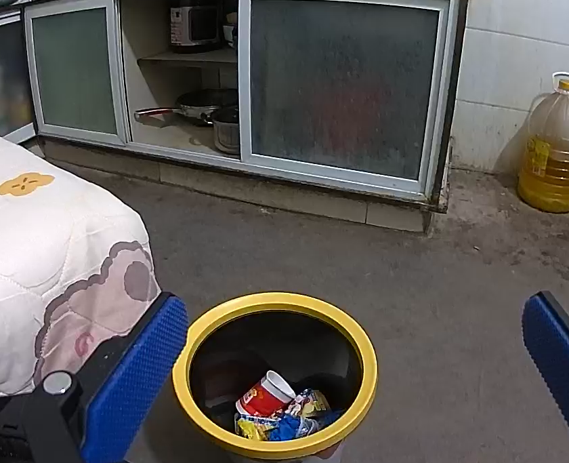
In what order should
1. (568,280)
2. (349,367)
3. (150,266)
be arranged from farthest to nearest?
(568,280) > (349,367) > (150,266)

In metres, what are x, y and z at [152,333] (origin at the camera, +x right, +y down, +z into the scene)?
(-0.034, 0.026, 0.099)

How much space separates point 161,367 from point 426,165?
1.11m

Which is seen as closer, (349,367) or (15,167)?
(15,167)

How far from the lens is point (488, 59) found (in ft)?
4.42

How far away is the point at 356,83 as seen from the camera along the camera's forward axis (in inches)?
42.75

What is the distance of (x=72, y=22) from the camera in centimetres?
133.0

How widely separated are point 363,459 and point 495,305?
21.38 inches

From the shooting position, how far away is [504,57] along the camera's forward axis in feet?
4.32

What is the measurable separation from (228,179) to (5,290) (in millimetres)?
1146

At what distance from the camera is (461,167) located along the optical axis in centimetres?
162.8

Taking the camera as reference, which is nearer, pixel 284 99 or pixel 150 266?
pixel 150 266

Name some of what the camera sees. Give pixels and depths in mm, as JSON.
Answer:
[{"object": "oil jug", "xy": [557, 149], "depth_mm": 1210}]

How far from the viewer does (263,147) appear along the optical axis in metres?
1.31

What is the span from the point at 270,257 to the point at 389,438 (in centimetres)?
61.0

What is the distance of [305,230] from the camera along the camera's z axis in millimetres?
1284

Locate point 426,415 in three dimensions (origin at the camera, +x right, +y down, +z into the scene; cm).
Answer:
(25.9, 36.7, 72.8)

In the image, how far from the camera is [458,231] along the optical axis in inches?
49.18
